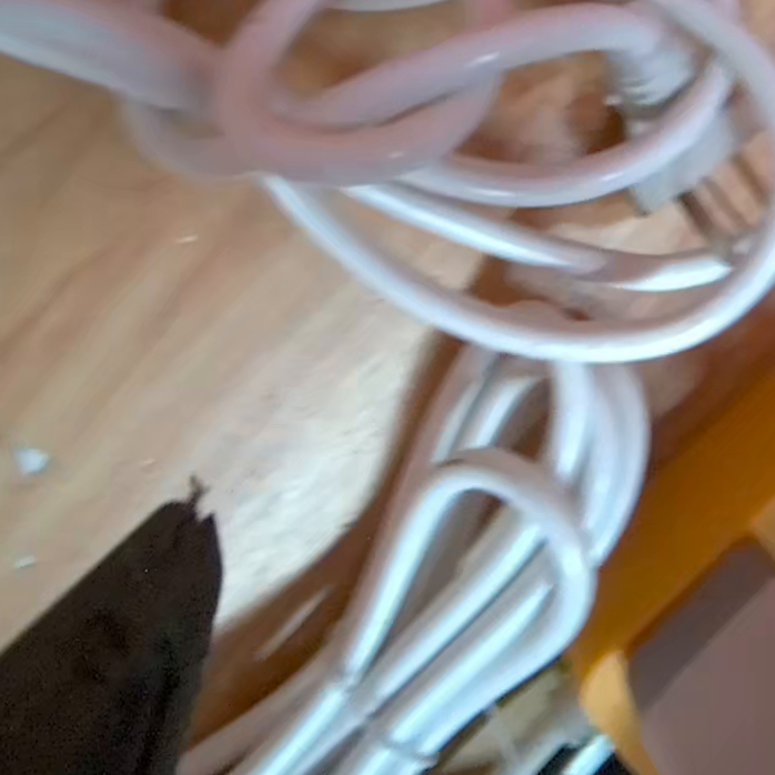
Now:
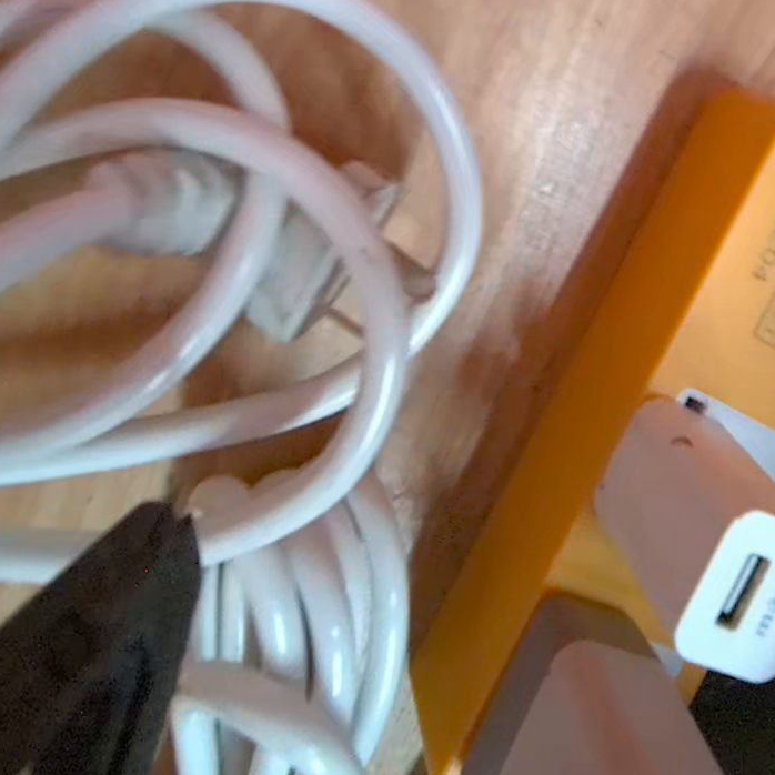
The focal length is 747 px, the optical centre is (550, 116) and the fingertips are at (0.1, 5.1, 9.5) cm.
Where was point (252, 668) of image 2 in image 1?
[522, 457]
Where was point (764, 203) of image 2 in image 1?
out of view
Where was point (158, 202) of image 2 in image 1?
[662, 47]
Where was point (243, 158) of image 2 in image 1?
[718, 43]
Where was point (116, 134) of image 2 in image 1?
out of view
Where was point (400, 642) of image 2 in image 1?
[624, 508]
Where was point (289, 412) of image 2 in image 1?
[620, 275]
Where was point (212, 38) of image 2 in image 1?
out of view
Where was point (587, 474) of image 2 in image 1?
out of view
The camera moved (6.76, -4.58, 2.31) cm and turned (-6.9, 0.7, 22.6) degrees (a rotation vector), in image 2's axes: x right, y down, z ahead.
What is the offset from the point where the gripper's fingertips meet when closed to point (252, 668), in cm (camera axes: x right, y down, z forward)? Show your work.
Same point in image 1: (522, 457)
Lens distortion: small
With the camera's turn undone = (522, 457) rotated by (6.9, -0.7, -22.6) degrees = (625, 343)
Disparity in x = 625 - 252 = 373 px
Pixels from centre = 625 - 550 = 75 px
Depth = (focal length * move right - pixels from centre * move ahead) / disparity = (747 * 6.76 - 75 * 2.31) / 373 = (5049.72 - 173.25) / 373 = 4876.47 / 373 = 13.1 cm
Right of the camera ≈ -5.2 cm
Down from the camera ≈ 9.1 cm
Offset = (right, down, depth) - fingertips = (-5.2, 9.1, 13.1) - (0.1, 5.1, 9.5) = (-5.3, 4.0, 3.6) cm
Between the fingers? no
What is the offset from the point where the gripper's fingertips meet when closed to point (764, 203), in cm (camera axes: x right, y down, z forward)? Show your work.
Same point in image 1: out of view, so can't triangulate
Estimated depth ≈ 15.4 cm
Right of the camera = (x - centre x) * depth / focal length = (764 - 550) * 15.4 / 747 = 4.4 cm
Down from the camera = (y - centre y) * depth / focal length = (203 - 116) * 15.4 / 747 = 1.8 cm
Offset = (right, down, depth) - fingertips = (4.4, 1.8, 15.4) - (0.1, 5.1, 9.5) = (4.3, -3.3, 5.9) cm
Between the fingers? no
